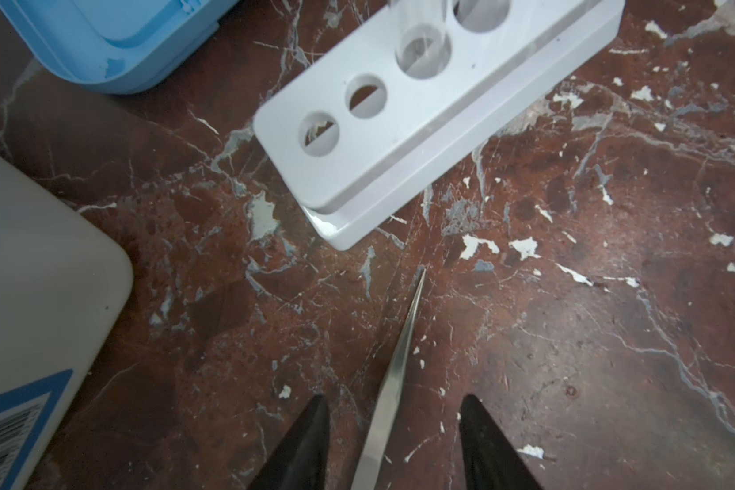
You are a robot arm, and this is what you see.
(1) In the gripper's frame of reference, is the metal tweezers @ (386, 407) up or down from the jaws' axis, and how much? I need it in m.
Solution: 0.036 m down
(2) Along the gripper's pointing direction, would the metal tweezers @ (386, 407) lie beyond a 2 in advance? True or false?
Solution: false
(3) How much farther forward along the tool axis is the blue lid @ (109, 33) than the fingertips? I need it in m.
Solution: 0.116 m
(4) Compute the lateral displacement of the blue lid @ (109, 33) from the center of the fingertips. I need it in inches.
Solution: 5.5 in left
